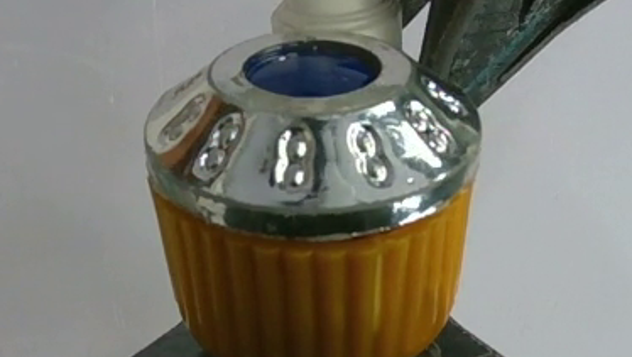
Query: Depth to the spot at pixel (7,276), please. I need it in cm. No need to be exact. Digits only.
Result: 58
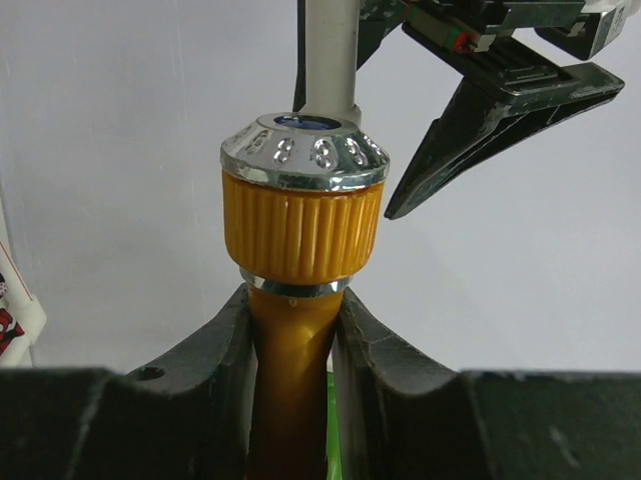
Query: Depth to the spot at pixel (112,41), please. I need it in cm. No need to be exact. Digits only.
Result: 52
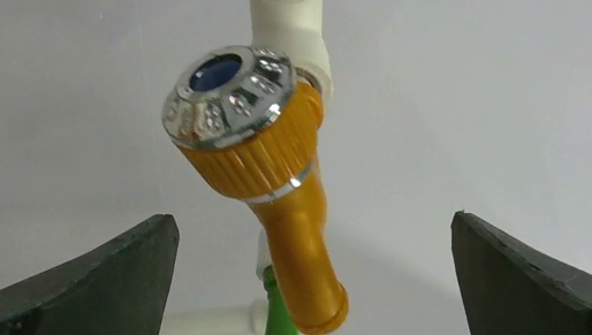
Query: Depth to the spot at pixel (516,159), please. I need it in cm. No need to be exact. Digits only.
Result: 67
